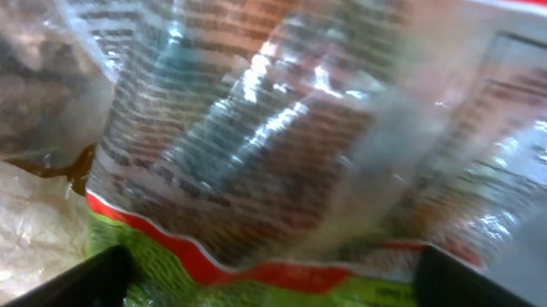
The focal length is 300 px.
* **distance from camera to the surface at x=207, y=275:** 9.0 centimetres
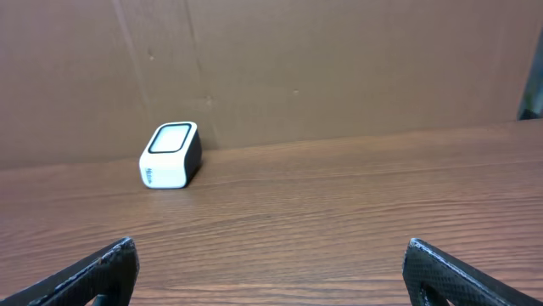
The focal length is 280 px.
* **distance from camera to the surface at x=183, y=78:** 59.9 centimetres
